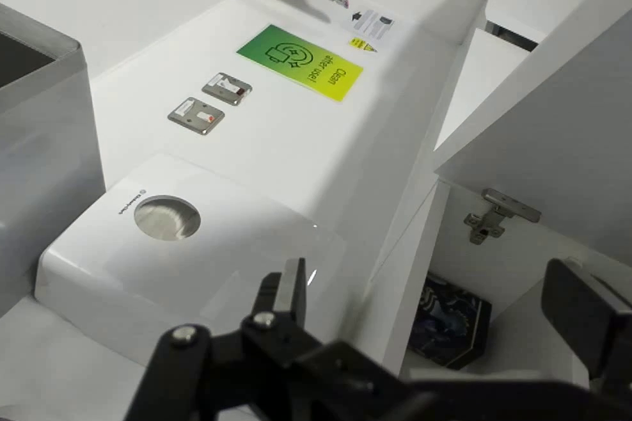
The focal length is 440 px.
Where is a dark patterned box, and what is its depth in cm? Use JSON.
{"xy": [455, 322], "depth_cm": 63.9}
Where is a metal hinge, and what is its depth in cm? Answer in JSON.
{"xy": [489, 221], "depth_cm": 55.9}
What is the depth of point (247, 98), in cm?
98.7
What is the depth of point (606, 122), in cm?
27.3
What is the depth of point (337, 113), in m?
1.049
